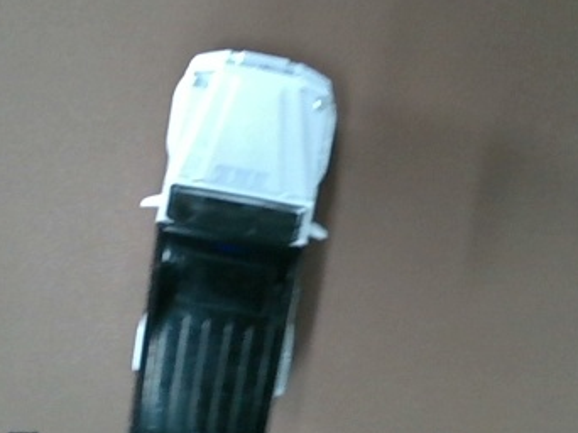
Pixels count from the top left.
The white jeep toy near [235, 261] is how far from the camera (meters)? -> 0.203 meters
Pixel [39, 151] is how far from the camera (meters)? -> 0.233 meters
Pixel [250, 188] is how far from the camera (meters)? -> 0.205 meters
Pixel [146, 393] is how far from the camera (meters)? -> 0.207 meters
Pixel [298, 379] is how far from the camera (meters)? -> 0.251 meters
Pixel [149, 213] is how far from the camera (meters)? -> 0.238 meters
